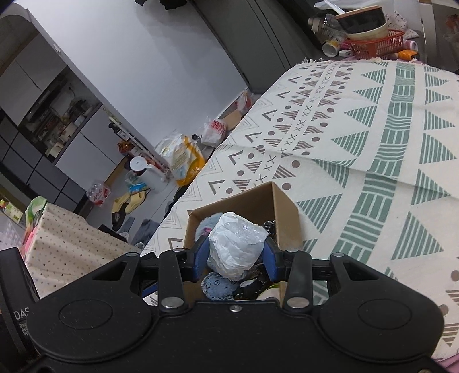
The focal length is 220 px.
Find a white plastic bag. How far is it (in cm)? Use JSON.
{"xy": [214, 132], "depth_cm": 132.2}
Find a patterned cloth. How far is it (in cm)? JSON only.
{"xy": [359, 141], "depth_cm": 32.5}
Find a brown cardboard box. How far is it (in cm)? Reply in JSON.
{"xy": [263, 202], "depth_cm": 29.0}
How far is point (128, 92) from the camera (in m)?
1.04
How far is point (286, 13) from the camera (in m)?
0.54
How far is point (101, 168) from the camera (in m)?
2.01
